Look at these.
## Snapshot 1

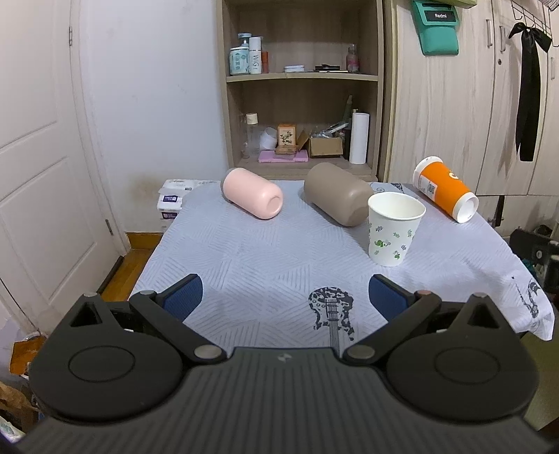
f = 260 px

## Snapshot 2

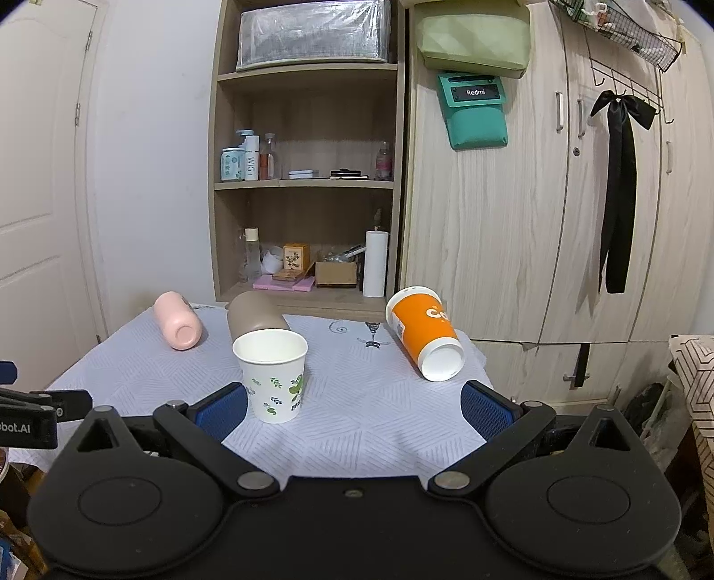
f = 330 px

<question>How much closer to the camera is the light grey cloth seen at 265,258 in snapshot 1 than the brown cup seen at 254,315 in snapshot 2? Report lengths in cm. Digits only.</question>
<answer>6.1</answer>
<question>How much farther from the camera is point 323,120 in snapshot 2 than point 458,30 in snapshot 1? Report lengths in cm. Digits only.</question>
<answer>44.2</answer>
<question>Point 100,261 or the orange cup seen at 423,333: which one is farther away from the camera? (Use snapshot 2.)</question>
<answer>point 100,261</answer>
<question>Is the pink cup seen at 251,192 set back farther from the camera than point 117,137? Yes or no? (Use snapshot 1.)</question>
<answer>no</answer>
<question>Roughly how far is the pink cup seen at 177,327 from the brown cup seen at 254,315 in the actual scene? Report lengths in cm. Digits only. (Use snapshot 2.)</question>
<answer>12.3</answer>
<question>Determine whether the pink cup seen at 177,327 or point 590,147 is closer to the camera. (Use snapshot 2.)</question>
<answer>pink cup seen at 177,327</answer>
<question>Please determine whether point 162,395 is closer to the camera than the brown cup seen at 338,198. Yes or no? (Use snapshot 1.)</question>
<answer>yes</answer>
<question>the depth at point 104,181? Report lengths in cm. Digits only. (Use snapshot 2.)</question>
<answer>110.4</answer>
